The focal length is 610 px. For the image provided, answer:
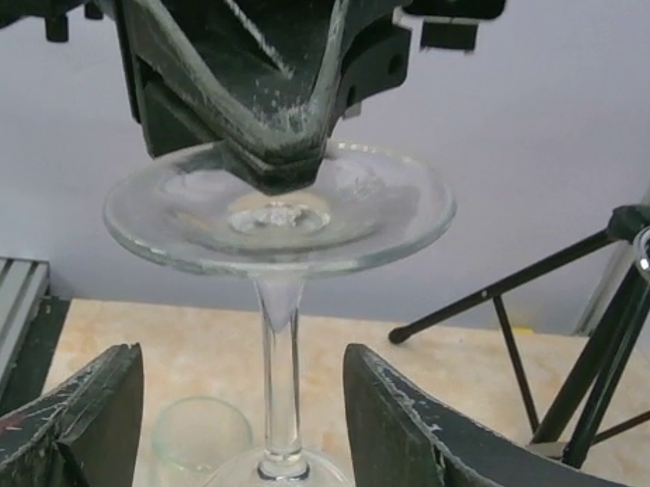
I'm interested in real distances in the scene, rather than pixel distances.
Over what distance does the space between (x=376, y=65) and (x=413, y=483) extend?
0.535 ft

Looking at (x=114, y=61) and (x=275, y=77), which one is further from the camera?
(x=114, y=61)

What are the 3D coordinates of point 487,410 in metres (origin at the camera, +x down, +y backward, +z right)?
(0.175, -0.646, 0.168)

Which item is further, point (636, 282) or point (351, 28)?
point (636, 282)

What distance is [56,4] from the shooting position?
24.8 centimetres

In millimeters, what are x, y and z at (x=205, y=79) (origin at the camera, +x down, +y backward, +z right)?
(-40, -149, -30)

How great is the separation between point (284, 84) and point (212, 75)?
1.8 centimetres

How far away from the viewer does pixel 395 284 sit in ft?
2.59

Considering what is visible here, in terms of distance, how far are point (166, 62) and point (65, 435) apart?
110mm

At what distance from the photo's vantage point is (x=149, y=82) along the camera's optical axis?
0.609 ft

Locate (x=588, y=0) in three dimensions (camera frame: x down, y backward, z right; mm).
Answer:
(-239, -645, 258)

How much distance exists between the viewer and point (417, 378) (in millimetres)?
668

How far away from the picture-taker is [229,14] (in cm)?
17.5

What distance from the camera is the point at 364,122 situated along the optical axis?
672 mm

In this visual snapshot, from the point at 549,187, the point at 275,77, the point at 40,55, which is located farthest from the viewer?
the point at 549,187

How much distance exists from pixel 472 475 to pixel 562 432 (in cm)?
53.0

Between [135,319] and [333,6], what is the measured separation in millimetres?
543

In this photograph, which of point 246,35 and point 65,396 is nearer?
point 65,396

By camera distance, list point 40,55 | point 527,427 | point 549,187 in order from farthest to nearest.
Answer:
point 549,187 → point 527,427 → point 40,55

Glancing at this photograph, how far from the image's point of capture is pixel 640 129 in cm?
73.0

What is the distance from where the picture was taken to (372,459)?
0.12 metres

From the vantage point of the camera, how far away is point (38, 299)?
65.5 centimetres

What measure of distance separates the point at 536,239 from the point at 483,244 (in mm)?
68
